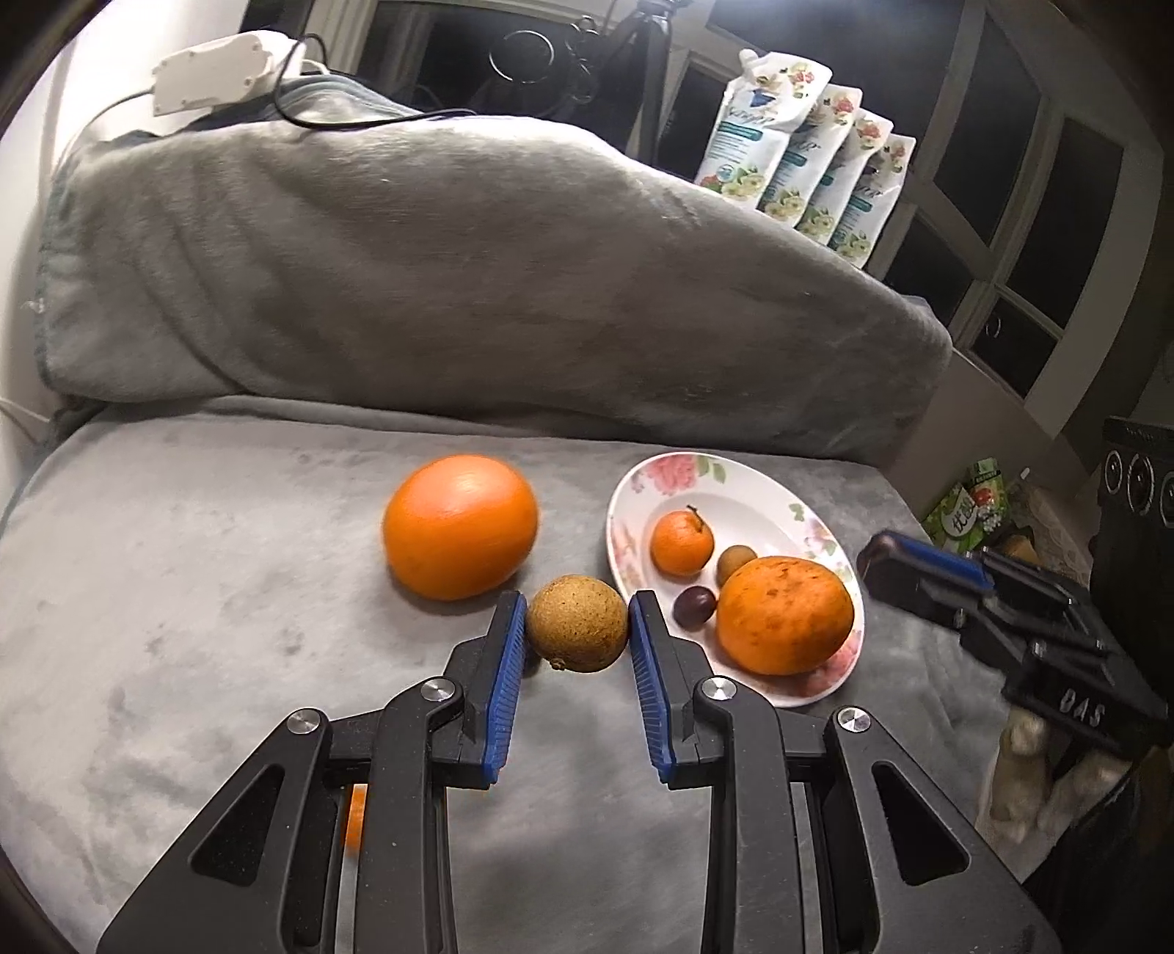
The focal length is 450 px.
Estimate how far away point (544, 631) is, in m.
0.111
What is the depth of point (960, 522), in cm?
59.9
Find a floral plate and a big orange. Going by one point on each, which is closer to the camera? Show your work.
Floral plate: at (739, 501), depth ≈ 30.5 cm
Big orange: at (462, 521), depth ≈ 18.2 cm
Depths: 18.2 < 30.5
Closer to the camera: big orange
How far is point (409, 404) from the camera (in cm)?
29.2
